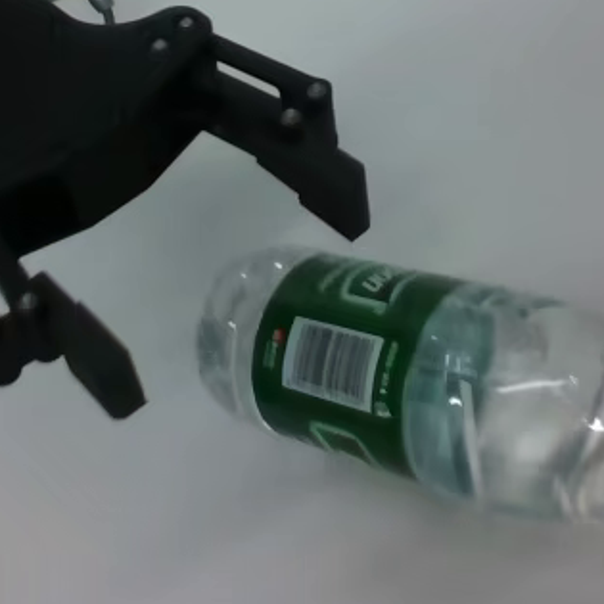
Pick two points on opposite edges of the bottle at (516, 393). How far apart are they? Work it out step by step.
Real size ≈ 5.7 cm
Endpoints: (491, 508), (538, 298)
Apparent size = √((538 − 491)² + (508 − 298)²) = 215 px
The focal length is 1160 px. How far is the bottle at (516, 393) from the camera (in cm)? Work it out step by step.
Depth = focal length × real size ÷ apparent size = 1160 × 5.7 ÷ 215 = 30.8 cm
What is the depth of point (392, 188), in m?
0.44
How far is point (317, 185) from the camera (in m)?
0.29
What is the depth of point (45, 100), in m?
0.28
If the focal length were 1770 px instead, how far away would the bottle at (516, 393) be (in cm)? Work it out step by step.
Depth = focal length × real size ÷ apparent size = 1770 × 5.7 ÷ 215 = 46.9 cm
